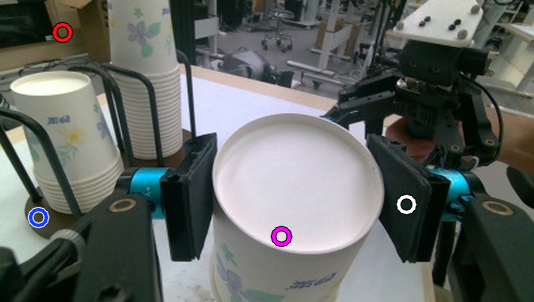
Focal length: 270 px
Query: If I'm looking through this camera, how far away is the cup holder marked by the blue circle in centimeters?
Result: It's 25.0 cm away.
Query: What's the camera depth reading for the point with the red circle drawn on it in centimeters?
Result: 220.1 cm or so.
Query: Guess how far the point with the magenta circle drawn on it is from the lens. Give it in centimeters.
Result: It's 7.9 cm away.
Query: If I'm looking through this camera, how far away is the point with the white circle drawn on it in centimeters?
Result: Approximately 8.0 cm.
